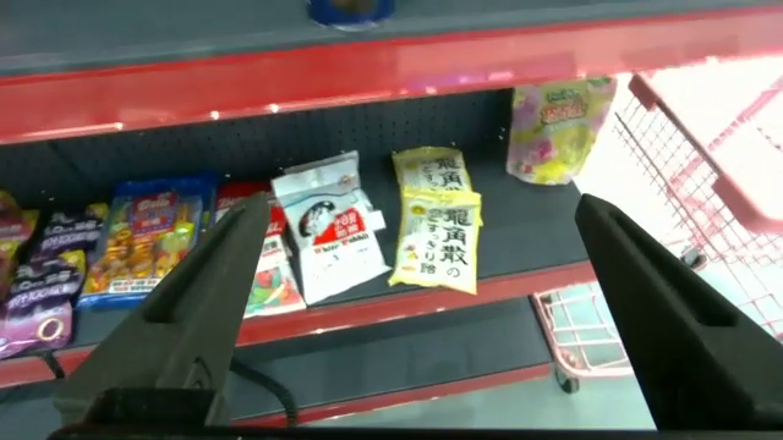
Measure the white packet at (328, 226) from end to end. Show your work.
Actual size ≈ 21.0 cm
Endpoints: (309, 170), (349, 288)
Apparent size = sqrt((349 - 309)^2 + (288 - 170)^2) = 125 px
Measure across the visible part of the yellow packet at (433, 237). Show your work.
Actual size ≈ 12.2 cm
Endpoints: (401, 234), (476, 243)
Apparent size = sqrt((476 - 401)^2 + (243 - 234)^2) = 76 px
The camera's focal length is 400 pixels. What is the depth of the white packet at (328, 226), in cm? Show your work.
Depth = focal length * actual size / apparent size = 400 * 21.0 / 125 = 67.2 cm
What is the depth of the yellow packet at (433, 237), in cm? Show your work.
Depth = focal length * actual size / apparent size = 400 * 12.2 / 76 = 64.2 cm
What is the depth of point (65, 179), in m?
0.687
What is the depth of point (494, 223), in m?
0.706
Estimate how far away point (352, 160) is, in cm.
68.3
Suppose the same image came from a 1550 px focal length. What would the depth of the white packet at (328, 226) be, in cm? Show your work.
Depth = focal length * actual size / apparent size = 1550 * 21.0 / 125 = 260.4 cm
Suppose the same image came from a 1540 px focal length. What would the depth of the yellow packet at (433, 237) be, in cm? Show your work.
Depth = focal length * actual size / apparent size = 1540 * 12.2 / 76 = 247.2 cm
